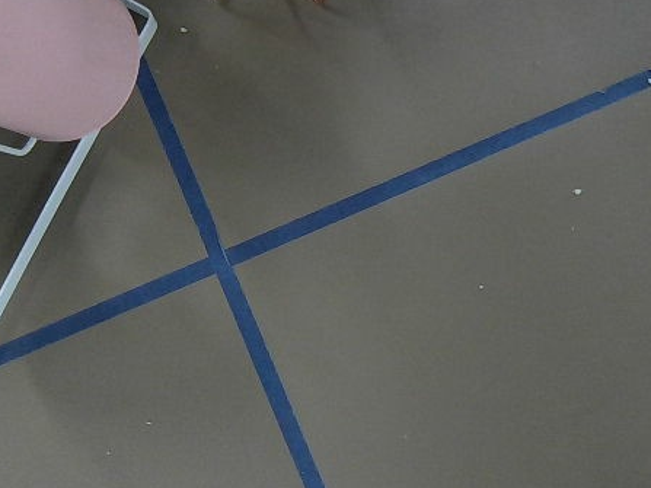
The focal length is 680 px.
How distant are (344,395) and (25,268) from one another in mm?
184

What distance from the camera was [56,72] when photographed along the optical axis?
254 millimetres

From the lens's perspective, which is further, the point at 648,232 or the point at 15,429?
the point at 648,232

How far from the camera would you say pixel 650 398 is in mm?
376

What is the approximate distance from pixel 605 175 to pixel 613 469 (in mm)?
160

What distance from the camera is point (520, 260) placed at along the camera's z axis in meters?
0.38

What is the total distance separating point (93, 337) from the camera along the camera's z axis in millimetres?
361

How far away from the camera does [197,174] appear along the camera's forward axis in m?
0.37

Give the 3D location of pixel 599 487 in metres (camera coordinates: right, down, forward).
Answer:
(0.147, 0.131, 0.372)

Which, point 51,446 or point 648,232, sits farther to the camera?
point 648,232

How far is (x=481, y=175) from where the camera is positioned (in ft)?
1.24

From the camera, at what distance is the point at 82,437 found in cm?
35.8

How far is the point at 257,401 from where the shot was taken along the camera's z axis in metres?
0.36

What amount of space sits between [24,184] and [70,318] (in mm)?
77

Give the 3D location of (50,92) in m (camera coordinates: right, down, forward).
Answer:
(-0.107, -0.059, 0.260)

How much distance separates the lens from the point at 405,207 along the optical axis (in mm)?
374

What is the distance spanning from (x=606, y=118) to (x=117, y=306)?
29.0 centimetres

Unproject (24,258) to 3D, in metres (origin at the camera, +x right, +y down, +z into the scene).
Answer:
(-0.161, 0.008, 0.359)

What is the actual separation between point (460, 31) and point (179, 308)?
0.22 meters

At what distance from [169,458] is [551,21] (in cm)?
32.0
